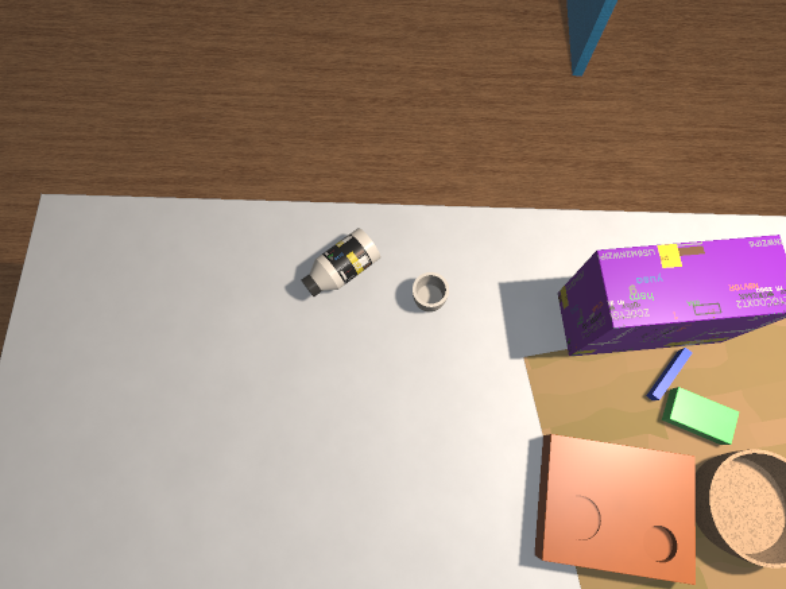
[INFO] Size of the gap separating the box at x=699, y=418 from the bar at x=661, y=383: 0.9 centimetres
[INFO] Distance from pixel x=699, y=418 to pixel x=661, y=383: 6.2 centimetres
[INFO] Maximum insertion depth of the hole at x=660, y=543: 1.2 centimetres
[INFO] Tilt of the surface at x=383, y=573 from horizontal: 0 degrees
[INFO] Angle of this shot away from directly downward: 17 degrees
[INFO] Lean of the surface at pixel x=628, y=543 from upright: 90 degrees
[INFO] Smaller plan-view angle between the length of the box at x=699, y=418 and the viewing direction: 64 degrees
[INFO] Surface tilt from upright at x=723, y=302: 90 degrees
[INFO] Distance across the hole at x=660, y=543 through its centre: 4.1 centimetres
